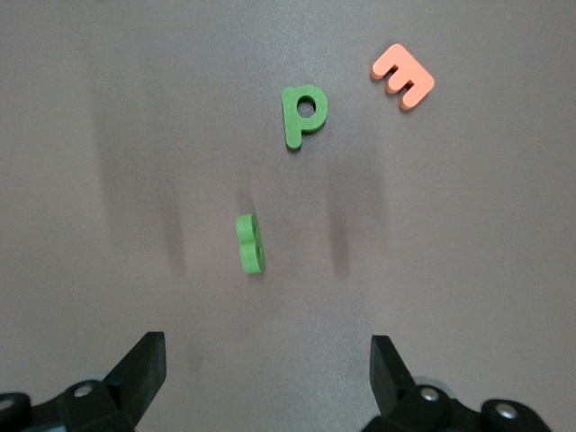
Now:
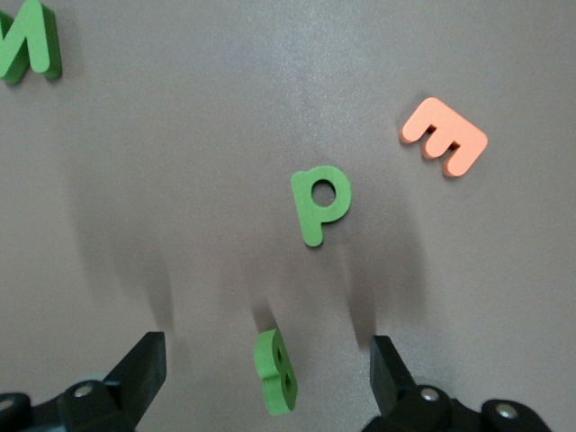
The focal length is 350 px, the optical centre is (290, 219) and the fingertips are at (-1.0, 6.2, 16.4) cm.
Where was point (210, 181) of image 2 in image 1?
[216, 88]
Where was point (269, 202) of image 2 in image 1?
[263, 109]
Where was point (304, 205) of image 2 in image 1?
[290, 115]
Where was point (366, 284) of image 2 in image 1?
[334, 189]
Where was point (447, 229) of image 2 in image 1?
[398, 150]
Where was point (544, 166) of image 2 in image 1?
[475, 110]
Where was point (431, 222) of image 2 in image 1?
[387, 144]
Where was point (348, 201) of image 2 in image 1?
[325, 115]
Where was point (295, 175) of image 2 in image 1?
[286, 90]
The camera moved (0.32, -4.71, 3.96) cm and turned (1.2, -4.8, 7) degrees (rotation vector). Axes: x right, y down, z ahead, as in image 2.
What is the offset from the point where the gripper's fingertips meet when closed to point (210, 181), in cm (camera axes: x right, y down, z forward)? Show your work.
Same point in image 1: (216, 88)
Lens distortion: small
Corrected for the turn = (216, 88) rotated by (-1.2, 4.8, -7) degrees = (232, 106)
Shift in y = 106 - 181 = -75 px
Pixels from centre = 106 - 219 = -113 px
Depth = (focal length × move down - pixels from centre × move ahead) / shift = (350 × (-4.71) - (-113) × 3.96) / (-75) = (-1648.5 - (-447.48)) / (-75) = -1201.02 / (-75) = 16.0 cm
Right of the camera = (x - centre x) × depth / focal length = (210 - 290) × 16.0 / 350 = -3.7 cm
Down from the camera = (y - centre y) × depth / focal length = (181 - 219) × 16.0 / 350 = -1.7 cm
Offset = (right, down, depth) - fingertips = (-3.7, -1.7, 16.0) - (-1.0, 6.2, 16.4) = (-2.7, -7.9, -0.4) cm
If I closed now, would that point be between the fingertips? no
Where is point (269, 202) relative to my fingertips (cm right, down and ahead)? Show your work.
Same point in image 1: (263, 109)
Lens distortion: small
Corrected for the turn = (263, 109) rotated by (-1.2, 4.8, -7) degrees = (280, 120)
Shift in y = 120 - 202 = -82 px
Pixels from centre = 120 - 219 = -99 px
Depth = (focal length × move down - pixels from centre × move ahead) / shift = (350 × (-4.71) - (-99) × 3.96) / (-82) = (-1648.5 - (-392.04)) / (-82) = -1256.46 / (-82) = 15.3 cm
Right of the camera = (x - centre x) × depth / focal length = (269 - 290) × 15.3 / 350 = -0.9 cm
Down from the camera = (y - centre y) × depth / focal length = (202 - 219) × 15.3 / 350 = -0.7 cm
Offset = (right, down, depth) - fingertips = (-0.9, -0.7, 15.3) - (-1.0, 6.2, 16.4) = (0.1, -6.9, -1.1) cm
If I closed now, would that point be between the fingertips? no
